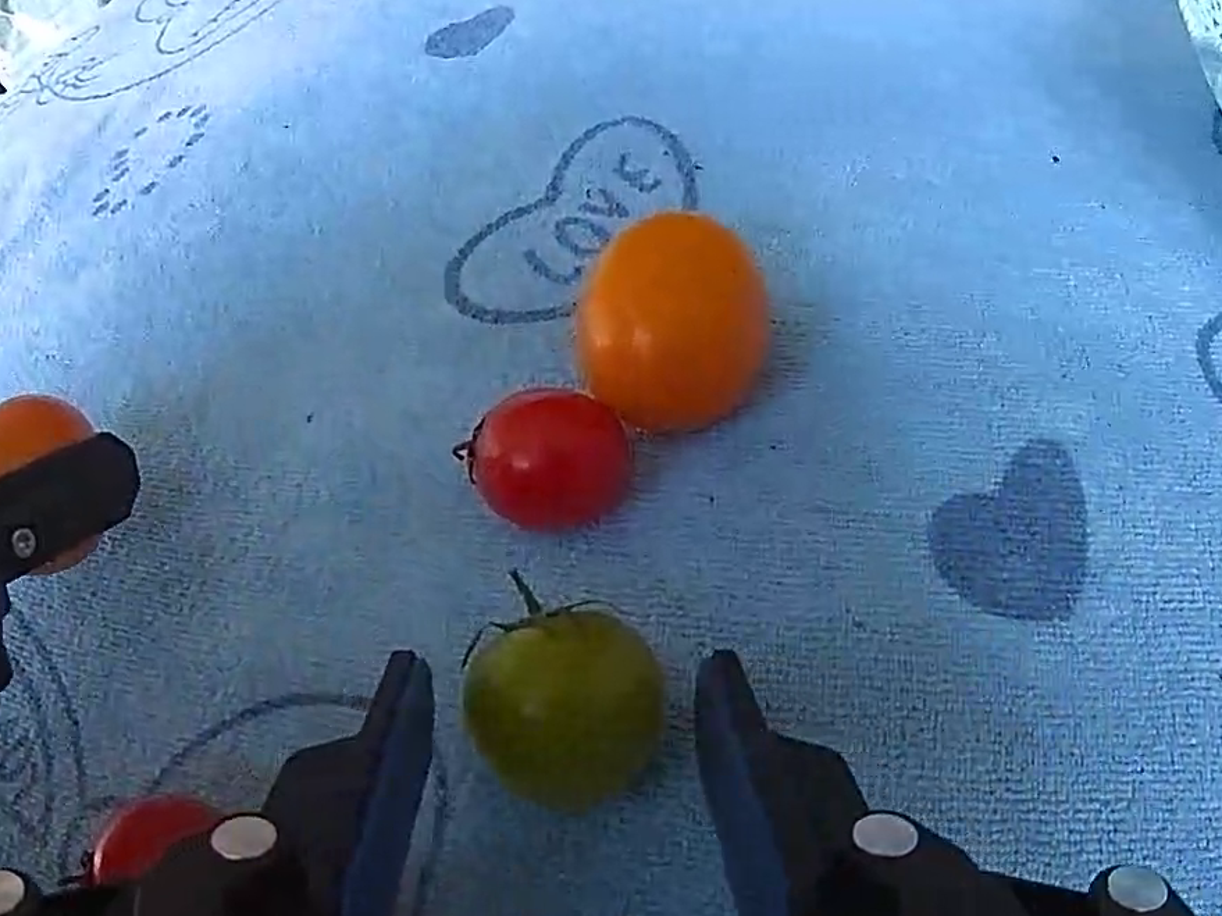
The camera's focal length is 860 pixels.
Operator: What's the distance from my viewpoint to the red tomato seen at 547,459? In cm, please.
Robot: 14.6 centimeters
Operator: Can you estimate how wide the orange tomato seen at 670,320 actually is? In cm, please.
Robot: 3.5 centimeters
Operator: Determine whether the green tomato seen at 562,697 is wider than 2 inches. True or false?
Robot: false
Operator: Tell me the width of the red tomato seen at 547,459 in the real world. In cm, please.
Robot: 2.7 centimeters
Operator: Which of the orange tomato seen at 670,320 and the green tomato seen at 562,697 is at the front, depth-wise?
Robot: the green tomato
